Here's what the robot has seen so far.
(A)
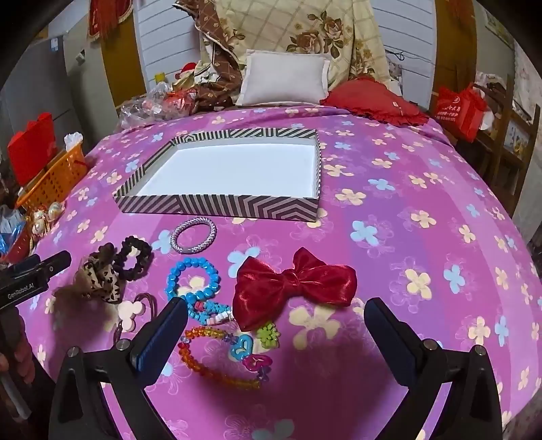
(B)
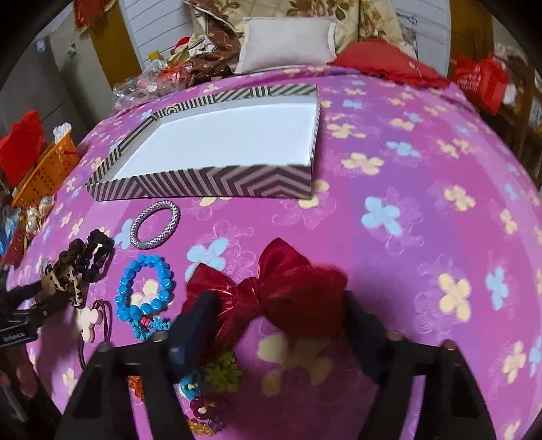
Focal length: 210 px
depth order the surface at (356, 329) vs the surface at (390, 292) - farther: the surface at (390, 292)
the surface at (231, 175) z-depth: 16 cm
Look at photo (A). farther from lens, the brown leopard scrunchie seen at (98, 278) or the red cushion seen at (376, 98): the red cushion
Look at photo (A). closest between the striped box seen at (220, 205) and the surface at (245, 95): the striped box seen at (220, 205)
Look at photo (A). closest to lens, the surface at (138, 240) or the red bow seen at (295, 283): the red bow seen at (295, 283)
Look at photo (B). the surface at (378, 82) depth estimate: 37 cm
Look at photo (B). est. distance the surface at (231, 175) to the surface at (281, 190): 4 cm
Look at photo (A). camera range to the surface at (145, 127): 70 cm
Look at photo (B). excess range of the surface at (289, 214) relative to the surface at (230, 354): 6 cm
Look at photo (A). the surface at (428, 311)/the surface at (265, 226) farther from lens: the surface at (265, 226)
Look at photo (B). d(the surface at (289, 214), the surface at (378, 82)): 51 cm
